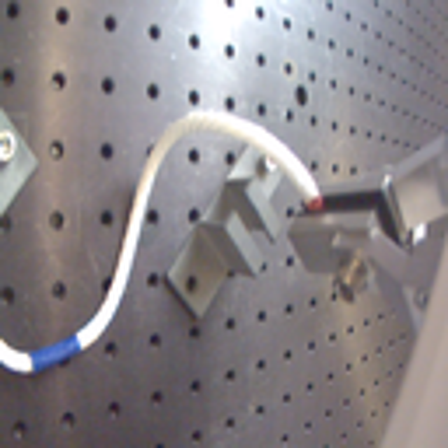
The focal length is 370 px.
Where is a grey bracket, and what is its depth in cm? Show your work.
Location: (222, 246)
Edges: (204, 220), (261, 255)
Size in pixels = √((261 − 204)² + (255 − 220)²) = 67 px
Physical size ≈ 3.2 cm
Distance = focal length × physical size ÷ size in pixels = 370 × 3.2 ÷ 67 = 17.7 cm
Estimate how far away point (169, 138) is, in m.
0.15
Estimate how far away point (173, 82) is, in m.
0.19
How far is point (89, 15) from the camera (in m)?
0.16
